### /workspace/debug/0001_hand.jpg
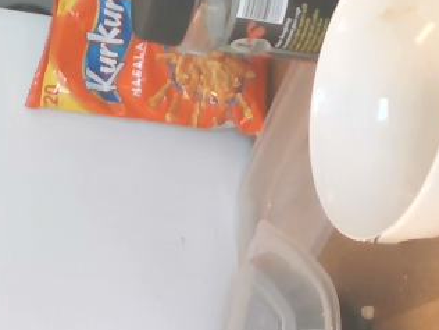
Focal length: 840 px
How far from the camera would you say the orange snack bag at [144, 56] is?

About 0.721 m.

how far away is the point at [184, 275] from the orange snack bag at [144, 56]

Best guess: 0.188 m.

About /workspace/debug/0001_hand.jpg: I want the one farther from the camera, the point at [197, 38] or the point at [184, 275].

The more distant is the point at [184, 275].

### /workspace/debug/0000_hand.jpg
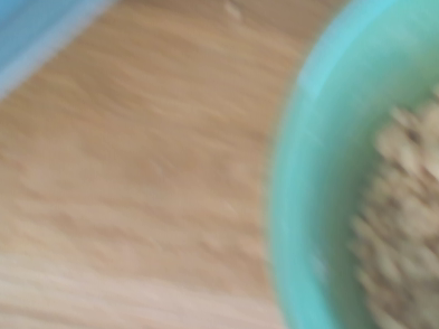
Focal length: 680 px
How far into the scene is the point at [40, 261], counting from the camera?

It's roughly 0.243 m from the lens.

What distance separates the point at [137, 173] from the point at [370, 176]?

It comes to 0.085 m.

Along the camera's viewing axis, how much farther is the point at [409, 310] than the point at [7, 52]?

By about 0.043 m.

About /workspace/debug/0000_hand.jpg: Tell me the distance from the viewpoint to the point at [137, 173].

0.248 m, roughly.

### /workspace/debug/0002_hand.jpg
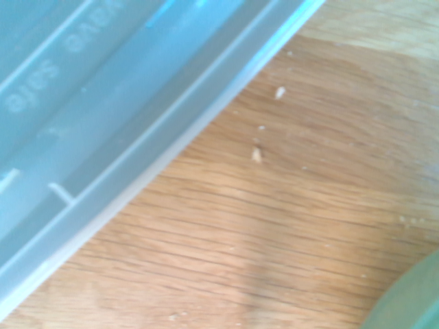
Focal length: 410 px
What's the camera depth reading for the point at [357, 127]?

0.148 m, roughly.

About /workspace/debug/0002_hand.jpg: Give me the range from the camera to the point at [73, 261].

Its depth is about 0.147 m.

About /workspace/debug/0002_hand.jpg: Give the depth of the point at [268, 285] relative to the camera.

Somewhere near 0.148 m.

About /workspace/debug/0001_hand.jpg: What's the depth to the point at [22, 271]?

It's about 0.657 m away.

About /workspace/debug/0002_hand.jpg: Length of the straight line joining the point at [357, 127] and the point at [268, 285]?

They're about 0.064 m apart.

